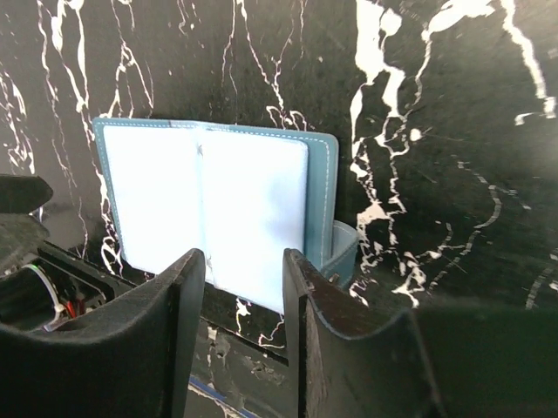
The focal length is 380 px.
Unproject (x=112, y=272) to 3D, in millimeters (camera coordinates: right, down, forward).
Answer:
(-141, 53, 311)

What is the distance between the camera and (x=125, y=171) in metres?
0.227

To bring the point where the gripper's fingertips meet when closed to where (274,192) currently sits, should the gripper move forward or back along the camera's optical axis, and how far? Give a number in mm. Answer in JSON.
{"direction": "forward", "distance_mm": 36}

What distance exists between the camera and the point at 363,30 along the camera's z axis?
0.151 meters

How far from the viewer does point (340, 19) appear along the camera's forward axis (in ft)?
0.504

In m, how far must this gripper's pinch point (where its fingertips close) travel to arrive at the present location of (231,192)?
0.057

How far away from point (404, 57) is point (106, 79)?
0.185 m

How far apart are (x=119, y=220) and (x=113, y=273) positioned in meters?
0.086

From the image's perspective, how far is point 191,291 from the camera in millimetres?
124

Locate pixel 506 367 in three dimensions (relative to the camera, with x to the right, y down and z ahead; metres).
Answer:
(0.019, 0.013, 0.031)

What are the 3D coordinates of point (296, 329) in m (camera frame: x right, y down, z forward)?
(0.005, 0.034, 0.107)

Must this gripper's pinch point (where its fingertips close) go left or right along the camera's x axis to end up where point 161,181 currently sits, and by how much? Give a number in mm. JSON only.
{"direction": "left", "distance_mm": 53}

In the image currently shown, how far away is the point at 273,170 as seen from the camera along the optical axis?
0.180 metres

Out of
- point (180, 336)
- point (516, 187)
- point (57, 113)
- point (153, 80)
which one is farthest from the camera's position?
point (57, 113)

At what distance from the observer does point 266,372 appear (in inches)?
9.84

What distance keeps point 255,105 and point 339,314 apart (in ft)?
0.432

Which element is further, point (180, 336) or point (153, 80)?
point (153, 80)

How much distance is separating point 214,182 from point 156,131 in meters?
0.045

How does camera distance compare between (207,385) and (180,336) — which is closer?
(180,336)

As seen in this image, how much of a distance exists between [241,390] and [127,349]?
0.233 m

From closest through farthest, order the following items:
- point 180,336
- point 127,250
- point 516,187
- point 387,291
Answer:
1. point 180,336
2. point 516,187
3. point 387,291
4. point 127,250

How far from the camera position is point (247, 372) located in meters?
0.260

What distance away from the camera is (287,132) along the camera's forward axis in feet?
0.573

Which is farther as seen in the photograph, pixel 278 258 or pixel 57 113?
pixel 57 113

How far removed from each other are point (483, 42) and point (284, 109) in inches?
3.26

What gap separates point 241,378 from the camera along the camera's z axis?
266 millimetres

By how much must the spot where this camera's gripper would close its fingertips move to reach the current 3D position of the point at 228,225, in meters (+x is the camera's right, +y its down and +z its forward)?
(-0.012, -0.010, 0.058)
